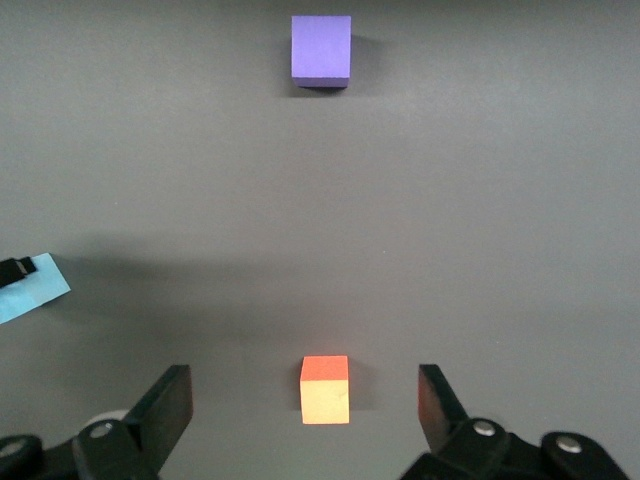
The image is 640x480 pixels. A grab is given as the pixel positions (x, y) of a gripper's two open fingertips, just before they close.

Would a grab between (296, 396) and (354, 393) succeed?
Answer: Yes

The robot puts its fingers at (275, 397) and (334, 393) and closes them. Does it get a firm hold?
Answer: No

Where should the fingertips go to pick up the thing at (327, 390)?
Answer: [[295, 387], [355, 387]]

